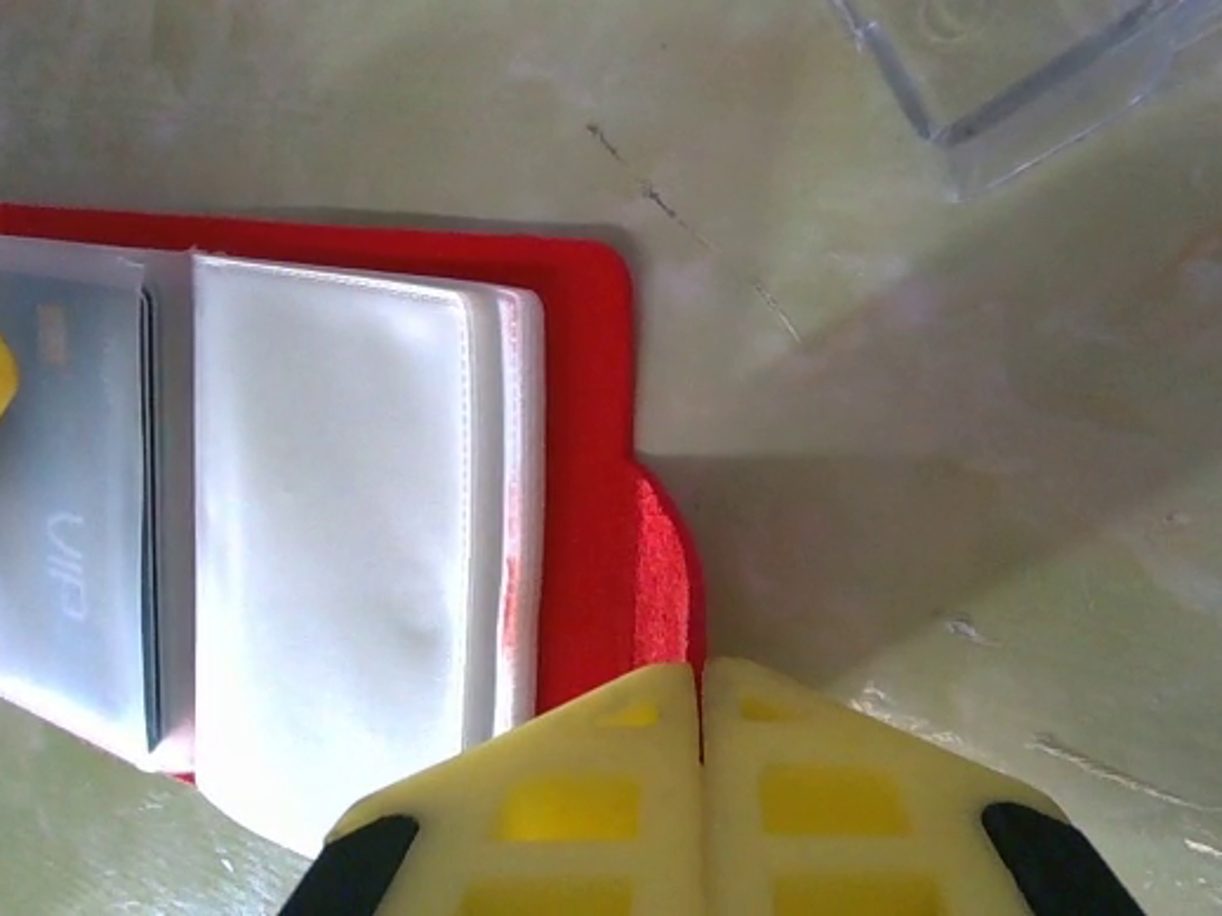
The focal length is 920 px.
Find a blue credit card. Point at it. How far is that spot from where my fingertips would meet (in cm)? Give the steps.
Where the fingertips would meet: at (699, 711), depth: about 9.3 cm
Blue credit card: at (67, 462), depth: about 16.9 cm
Forward = object depth - fingertip depth = 16.9 - 9.3 = 7.6 cm
Right of the fingertips: about -11.6 cm
Down from the fingertips: about -1.6 cm
Total distance = sqrt(forward^2 + right^2 + down^2) = sqrt(7.6^2 + (-11.6)^2 + (-1.6)^2) = 14.0 cm
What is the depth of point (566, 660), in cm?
12.8
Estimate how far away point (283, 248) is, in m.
0.15
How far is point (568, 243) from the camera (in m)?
0.12
